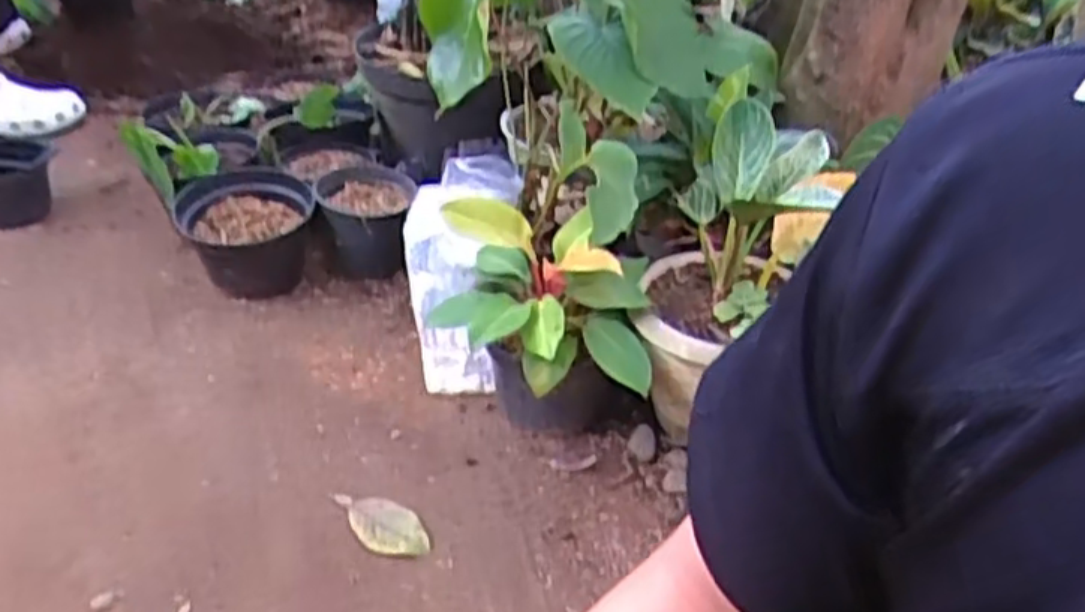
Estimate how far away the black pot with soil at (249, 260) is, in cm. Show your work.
Endpoints: (172, 211), (314, 211)
Actual size ≈ 20.1 cm
Size in the image = 314 - 172 = 142 px
Focal length ≈ 950 px
Depth = focal length × actual size / size in the image = 950 × 20.1 / 142 = 134.5 cm
